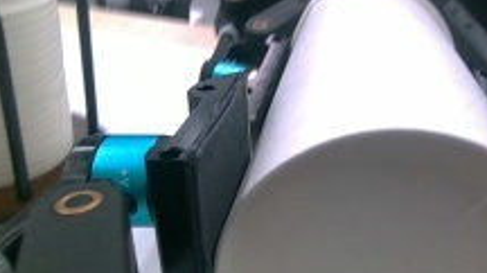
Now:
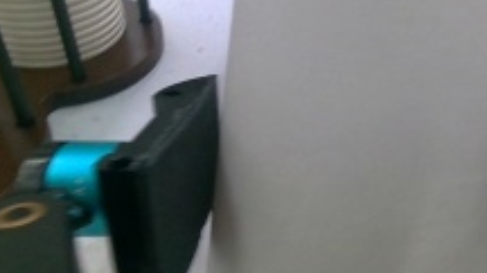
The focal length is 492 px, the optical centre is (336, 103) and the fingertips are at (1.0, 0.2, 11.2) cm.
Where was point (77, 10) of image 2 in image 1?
[31, 132]
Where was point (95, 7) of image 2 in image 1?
[48, 128]
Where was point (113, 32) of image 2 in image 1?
[62, 149]
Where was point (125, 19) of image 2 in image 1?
[74, 136]
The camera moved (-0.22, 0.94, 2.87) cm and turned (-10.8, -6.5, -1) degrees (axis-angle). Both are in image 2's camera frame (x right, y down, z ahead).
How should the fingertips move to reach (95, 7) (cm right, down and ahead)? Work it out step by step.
Same point in image 1: (48, 128)
Lens distortion: small
With the camera's turn undone = (48, 128) rotated by (10.8, 6.5, 1) degrees = (117, 32)
Disparity in y = 32 - 7 = 25 px
Pixels from centre = 32 - 103 = -71 px
Depth = (focal length * move down - pixels from centre * move ahead) / disparity = (492 * 0.94 - (-71) * 2.87) / 25 = (462.48 - (-203.77)) / 25 = 666.25 / 25 = 26.6 cm
Right of the camera = (x - centre x) * depth / focal length = (95 - 336) * 26.6 / 492 = -13.0 cm
Down from the camera = (y - centre y) * depth / focal length = (7 - 103) * 26.6 / 492 = -5.2 cm
Offset = (right, down, depth) - fingertips = (-13.0, -5.2, 26.6) - (1.0, 0.2, 11.2) = (-14.0, -5.4, 15.4) cm
Between the fingers? no
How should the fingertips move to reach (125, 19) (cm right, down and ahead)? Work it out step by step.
Same point in image 1: (74, 136)
Lens distortion: small
With the camera's turn undone = (74, 136) rotated by (10.8, 6.5, 1) degrees = (141, 40)
Disparity in y = 40 - 19 = 21 px
Pixels from centre = 40 - 103 = -63 px
Depth = (focal length * move down - pixels from centre * move ahead) / disparity = (492 * 0.94 - (-63) * 2.87) / 21 = (462.48 - (-180.81)) / 21 = 643.29 / 21 = 30.6 cm
Right of the camera = (x - centre x) * depth / focal length = (125 - 336) * 30.6 / 492 = -13.1 cm
Down from the camera = (y - centre y) * depth / focal length = (19 - 103) * 30.6 / 492 = -5.2 cm
Offset = (right, down, depth) - fingertips = (-13.1, -5.2, 30.6) - (1.0, 0.2, 11.2) = (-14.1, -5.4, 19.4) cm
Between the fingers? no
